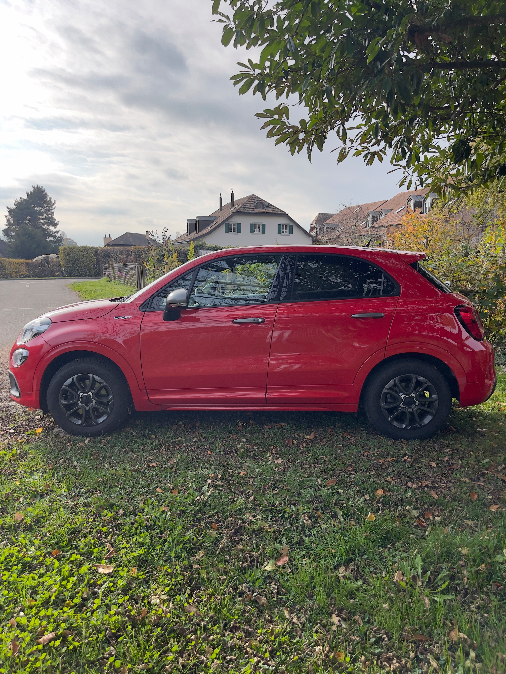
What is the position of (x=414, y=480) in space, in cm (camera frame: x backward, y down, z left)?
(-332, 116, -131)

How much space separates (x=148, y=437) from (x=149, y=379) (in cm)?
62

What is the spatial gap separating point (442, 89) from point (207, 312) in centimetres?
387

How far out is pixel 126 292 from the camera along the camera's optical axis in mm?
16859

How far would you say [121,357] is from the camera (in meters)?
3.97

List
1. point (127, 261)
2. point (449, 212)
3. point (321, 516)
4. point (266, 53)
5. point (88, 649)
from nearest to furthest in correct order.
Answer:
point (88, 649) → point (321, 516) → point (266, 53) → point (449, 212) → point (127, 261)

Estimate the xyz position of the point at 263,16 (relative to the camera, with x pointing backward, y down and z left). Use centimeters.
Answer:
(-362, -284, -9)

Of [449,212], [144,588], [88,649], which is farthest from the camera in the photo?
[449,212]

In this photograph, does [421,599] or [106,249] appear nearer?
[421,599]

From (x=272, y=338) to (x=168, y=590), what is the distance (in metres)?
2.19

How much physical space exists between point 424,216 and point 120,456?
21.0 meters

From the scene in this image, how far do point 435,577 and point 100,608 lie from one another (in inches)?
72.8

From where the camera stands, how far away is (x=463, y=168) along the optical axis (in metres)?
5.51

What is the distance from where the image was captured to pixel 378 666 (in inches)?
72.4

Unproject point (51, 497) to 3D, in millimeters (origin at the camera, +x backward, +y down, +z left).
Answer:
(-3123, 1224, 1538)

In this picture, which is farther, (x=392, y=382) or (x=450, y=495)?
(x=392, y=382)

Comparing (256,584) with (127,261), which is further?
(127,261)

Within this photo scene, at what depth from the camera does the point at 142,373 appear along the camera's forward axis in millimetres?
3969

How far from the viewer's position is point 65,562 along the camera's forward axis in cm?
246

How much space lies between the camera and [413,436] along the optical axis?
3.91 m

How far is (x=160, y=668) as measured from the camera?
1865mm

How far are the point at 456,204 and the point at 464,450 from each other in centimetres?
435

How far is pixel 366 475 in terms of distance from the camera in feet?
11.1
